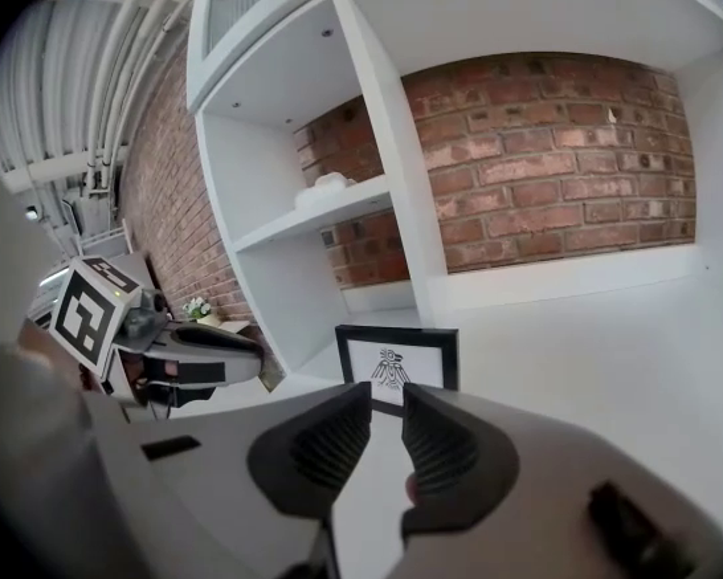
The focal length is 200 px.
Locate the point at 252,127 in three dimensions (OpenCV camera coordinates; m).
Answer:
(-0.222, -0.308, 0.308)

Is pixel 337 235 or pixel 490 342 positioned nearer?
pixel 490 342

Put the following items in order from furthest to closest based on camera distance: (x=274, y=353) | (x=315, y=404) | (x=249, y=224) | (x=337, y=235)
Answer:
(x=337, y=235) > (x=274, y=353) > (x=249, y=224) > (x=315, y=404)

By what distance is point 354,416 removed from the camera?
94 millimetres

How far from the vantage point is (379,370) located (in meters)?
0.232

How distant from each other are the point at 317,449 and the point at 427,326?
6.33 inches

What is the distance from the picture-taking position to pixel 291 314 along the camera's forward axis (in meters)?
0.380

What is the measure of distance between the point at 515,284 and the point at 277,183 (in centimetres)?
52.9

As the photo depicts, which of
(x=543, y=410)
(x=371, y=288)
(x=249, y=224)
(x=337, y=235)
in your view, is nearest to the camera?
(x=543, y=410)

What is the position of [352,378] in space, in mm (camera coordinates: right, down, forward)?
(-13, 119, 260)

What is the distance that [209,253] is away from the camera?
0.899m

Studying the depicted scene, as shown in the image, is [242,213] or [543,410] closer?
[543,410]

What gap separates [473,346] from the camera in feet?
0.952

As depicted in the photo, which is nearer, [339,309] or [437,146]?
[437,146]

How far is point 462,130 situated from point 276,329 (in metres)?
0.555

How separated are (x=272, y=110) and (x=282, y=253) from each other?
0.918ft

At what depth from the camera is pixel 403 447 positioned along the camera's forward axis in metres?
0.186

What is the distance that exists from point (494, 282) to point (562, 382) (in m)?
0.237

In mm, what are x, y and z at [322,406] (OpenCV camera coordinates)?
(-17, 49, 78)

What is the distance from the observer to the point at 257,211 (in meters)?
0.330

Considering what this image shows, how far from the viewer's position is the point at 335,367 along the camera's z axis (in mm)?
341

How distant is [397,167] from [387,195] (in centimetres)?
3.6

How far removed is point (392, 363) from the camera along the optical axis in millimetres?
220
